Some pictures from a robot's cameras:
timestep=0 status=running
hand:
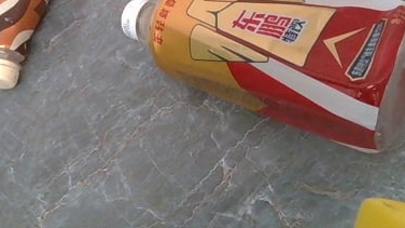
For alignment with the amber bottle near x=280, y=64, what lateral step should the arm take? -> right: 2.6 inches
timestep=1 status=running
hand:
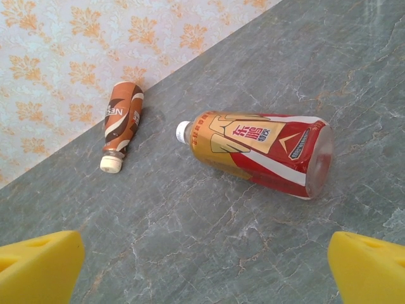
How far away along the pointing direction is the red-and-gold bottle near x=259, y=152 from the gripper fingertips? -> 5.1 inches
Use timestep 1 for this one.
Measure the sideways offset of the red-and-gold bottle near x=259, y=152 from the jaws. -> right: 1.9 inches
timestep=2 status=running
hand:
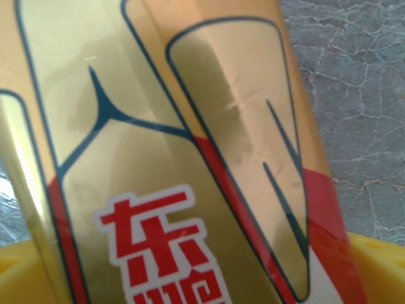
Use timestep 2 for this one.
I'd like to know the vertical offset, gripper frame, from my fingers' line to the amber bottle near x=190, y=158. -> up: 2.1 inches
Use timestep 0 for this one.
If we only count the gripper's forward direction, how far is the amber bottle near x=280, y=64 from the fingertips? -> 4.4 inches
